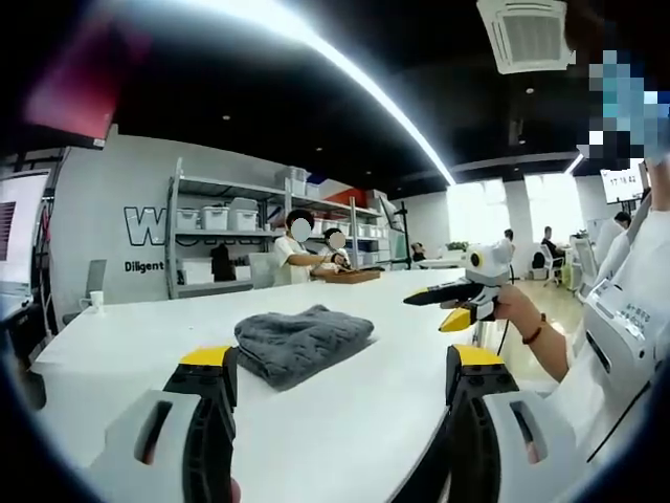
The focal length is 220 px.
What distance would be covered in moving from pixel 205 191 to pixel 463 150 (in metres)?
4.729

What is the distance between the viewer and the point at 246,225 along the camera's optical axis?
7.728ft

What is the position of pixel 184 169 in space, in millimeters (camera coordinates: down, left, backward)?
(-1076, 2016, -2244)

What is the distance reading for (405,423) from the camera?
17.3cm

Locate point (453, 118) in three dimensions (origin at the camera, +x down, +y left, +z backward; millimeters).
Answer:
(-2116, -1837, -2731)

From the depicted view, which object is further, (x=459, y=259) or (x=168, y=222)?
(x=459, y=259)

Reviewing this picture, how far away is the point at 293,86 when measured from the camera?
1938mm

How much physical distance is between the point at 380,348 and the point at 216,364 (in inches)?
14.38

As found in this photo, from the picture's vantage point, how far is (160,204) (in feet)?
6.565

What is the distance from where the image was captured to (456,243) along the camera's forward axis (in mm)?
3667

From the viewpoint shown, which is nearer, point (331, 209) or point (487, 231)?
point (331, 209)

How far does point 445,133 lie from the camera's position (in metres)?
3.211

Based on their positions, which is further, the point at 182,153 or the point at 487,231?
the point at 487,231

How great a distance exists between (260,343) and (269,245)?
115.63 inches

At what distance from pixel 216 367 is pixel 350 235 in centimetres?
398.7

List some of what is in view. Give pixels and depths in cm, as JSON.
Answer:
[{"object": "folded towel", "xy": [302, 340], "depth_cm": 33.2}]

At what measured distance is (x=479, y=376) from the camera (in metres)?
0.081

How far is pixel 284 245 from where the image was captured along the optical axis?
178.8 cm
